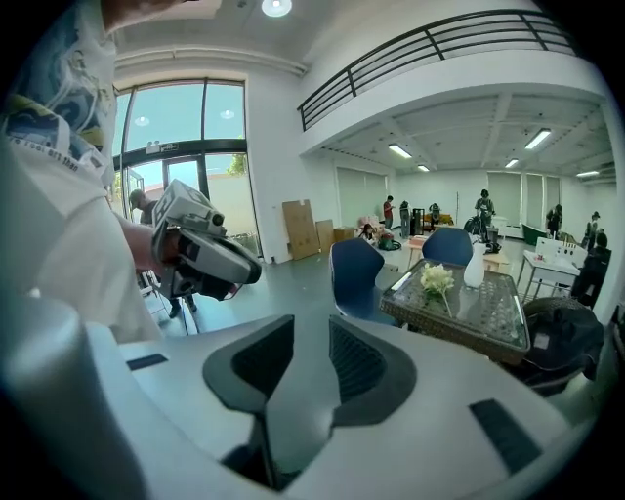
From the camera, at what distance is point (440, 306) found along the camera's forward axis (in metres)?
0.460

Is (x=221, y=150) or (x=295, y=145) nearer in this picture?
(x=221, y=150)

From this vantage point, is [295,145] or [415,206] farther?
[415,206]

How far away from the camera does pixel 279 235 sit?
129.67 inches

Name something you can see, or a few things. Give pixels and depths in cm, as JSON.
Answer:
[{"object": "flowers", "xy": [436, 277], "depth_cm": 52.6}]

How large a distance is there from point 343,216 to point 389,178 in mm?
3439

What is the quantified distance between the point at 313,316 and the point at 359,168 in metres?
4.839

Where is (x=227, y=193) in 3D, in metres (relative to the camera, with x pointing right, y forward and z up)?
(-1.775, 2.763, 1.110)

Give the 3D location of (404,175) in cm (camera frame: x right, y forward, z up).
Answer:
(422.8, 568.1, 324.3)

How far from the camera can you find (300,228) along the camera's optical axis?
328.1 centimetres

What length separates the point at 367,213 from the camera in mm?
5311

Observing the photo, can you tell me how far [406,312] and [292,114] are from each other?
4285 millimetres

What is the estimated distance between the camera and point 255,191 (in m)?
2.861

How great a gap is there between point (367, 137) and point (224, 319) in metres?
4.400

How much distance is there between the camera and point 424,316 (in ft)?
1.425

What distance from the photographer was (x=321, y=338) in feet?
4.005

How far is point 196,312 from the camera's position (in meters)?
1.649
